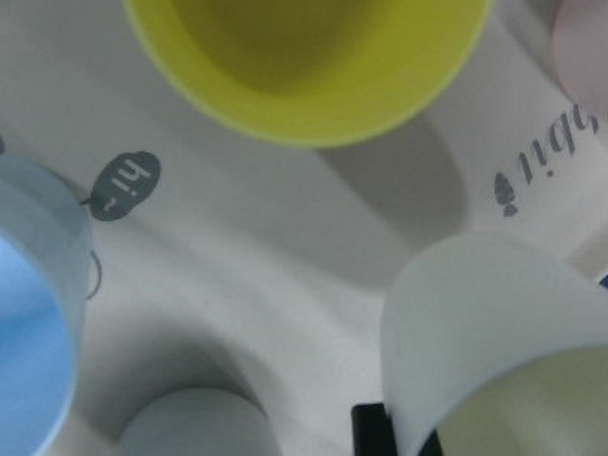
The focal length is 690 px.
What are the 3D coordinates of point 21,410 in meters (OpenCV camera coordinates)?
(-0.072, 0.046, 0.182)

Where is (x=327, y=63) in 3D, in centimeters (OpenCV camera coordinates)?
(0.7, -4.9, 20.3)

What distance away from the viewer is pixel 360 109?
6.33 inches

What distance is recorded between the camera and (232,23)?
21.3 centimetres

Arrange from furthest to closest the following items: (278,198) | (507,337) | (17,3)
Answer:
(278,198) → (17,3) → (507,337)

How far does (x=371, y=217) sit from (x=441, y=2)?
0.325ft

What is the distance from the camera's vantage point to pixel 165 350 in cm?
24.9

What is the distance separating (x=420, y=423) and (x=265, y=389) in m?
0.133

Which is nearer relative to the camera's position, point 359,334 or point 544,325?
point 544,325

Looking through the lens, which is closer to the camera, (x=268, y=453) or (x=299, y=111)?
(x=299, y=111)

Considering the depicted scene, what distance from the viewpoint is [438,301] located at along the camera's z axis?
16.5cm

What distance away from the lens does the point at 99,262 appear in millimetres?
237

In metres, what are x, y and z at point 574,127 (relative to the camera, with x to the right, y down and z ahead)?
(0.096, -0.036, 0.241)

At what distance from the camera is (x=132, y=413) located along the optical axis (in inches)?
10.05

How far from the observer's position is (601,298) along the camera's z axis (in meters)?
0.152

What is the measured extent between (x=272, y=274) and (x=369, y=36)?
0.093 meters

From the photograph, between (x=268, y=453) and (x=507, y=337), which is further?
(x=268, y=453)

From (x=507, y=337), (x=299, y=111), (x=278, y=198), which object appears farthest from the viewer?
(x=278, y=198)

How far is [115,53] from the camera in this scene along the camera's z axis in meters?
0.216

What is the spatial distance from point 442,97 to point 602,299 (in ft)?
0.338

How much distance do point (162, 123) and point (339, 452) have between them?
0.464 ft

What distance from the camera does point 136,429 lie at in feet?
0.771

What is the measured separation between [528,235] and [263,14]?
0.124m
